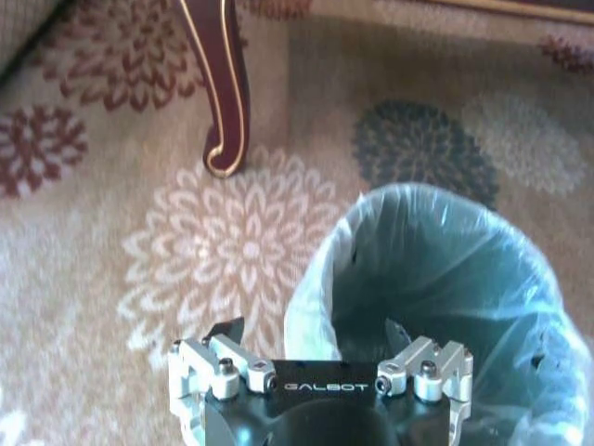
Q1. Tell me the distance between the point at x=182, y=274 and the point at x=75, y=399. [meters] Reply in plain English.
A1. 0.207 meters

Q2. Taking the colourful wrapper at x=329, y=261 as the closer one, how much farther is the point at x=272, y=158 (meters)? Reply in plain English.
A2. This photo doesn't show any colourful wrapper.

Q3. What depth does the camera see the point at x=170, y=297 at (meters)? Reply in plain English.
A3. Somewhere near 0.541 meters.

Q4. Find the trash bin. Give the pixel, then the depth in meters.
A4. x=445, y=278, 0.384 meters

